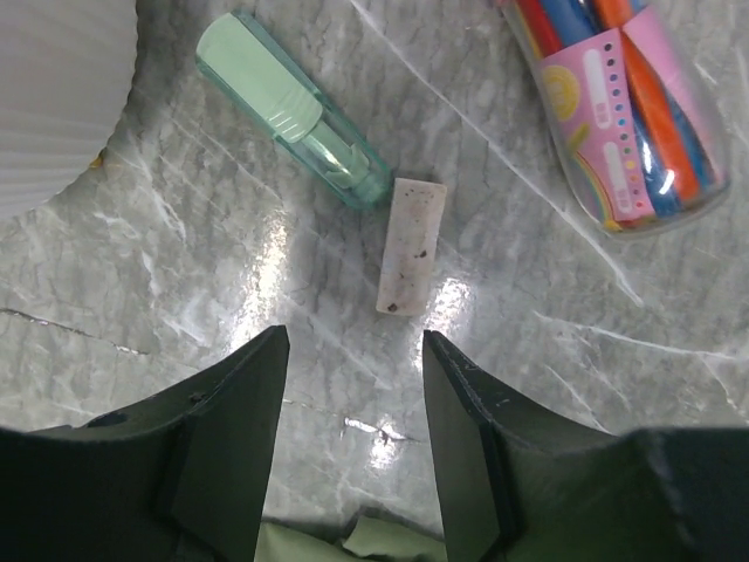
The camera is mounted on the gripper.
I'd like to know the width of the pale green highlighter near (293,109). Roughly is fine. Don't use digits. twenty-five millimetres
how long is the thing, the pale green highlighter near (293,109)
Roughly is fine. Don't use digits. eighty-six millimetres
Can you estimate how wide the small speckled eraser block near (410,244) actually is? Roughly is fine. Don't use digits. twenty millimetres
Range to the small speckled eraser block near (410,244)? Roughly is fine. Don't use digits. one hundred eighty-one millimetres
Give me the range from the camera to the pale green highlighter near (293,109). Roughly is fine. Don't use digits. one hundred sixty-six millimetres
